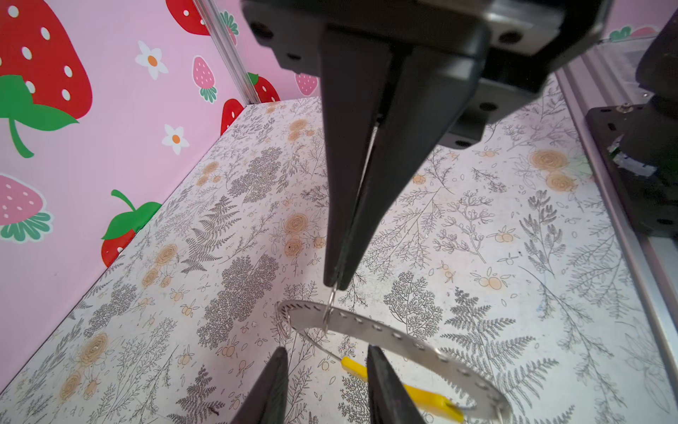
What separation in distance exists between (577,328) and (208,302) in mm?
405

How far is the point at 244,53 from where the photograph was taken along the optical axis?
65.6 centimetres

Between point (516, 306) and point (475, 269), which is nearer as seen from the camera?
point (516, 306)

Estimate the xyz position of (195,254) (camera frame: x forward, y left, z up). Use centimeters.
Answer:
(39.1, 22.1, -4.9)

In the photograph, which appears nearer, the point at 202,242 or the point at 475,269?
the point at 475,269

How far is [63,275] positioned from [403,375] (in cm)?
56.1

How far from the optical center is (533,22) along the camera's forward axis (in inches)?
2.47

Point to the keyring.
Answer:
(388,332)

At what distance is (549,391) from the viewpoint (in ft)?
0.623

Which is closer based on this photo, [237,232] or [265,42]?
[265,42]

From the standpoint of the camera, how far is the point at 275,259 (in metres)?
0.340

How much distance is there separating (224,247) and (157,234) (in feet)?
0.569

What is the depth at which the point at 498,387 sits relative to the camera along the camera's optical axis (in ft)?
0.652

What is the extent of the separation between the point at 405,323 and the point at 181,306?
1.001ft

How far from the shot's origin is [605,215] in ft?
0.839

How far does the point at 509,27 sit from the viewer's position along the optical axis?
0.212ft

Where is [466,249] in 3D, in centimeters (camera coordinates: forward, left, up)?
(27.4, -16.0, -3.0)

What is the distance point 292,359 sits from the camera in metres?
0.256
